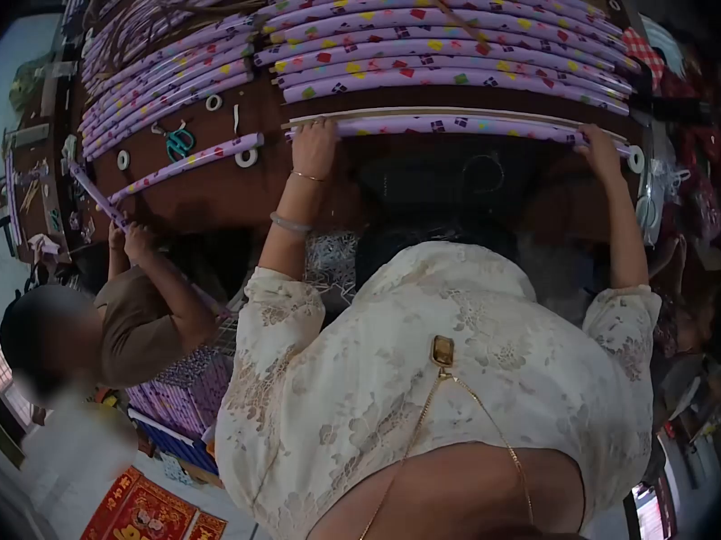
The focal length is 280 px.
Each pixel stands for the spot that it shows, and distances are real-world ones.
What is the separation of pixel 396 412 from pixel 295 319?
0.497 feet

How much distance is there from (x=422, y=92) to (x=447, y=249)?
282mm

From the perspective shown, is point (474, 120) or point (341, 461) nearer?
point (341, 461)

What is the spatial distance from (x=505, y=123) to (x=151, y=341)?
856 mm

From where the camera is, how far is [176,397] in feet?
3.315

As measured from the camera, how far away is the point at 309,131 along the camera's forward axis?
0.393 metres

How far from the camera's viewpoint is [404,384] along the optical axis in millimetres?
177

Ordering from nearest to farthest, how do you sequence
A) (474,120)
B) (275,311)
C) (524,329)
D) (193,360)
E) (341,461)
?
1. (341,461)
2. (524,329)
3. (275,311)
4. (474,120)
5. (193,360)

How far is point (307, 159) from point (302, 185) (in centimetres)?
4.2

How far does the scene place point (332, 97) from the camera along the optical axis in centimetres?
42.1

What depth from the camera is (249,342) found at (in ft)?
0.916

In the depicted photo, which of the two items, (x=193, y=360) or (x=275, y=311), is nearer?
(x=275, y=311)

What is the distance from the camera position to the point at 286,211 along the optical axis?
1.260 ft

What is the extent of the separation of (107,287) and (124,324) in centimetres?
16.9

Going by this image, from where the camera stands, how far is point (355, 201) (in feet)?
1.686

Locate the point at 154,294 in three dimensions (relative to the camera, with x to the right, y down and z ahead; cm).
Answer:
(-50.3, 5.7, 53.8)

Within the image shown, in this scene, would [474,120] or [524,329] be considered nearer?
[524,329]

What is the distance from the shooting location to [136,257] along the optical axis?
514 millimetres

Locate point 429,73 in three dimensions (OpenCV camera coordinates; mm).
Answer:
(117, -331, 368)

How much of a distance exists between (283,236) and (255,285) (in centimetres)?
8.1

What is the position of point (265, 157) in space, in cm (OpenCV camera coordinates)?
(-18.7, -22.6, 49.6)

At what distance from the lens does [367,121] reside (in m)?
0.418

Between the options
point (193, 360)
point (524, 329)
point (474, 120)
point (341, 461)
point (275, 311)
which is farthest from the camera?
point (193, 360)
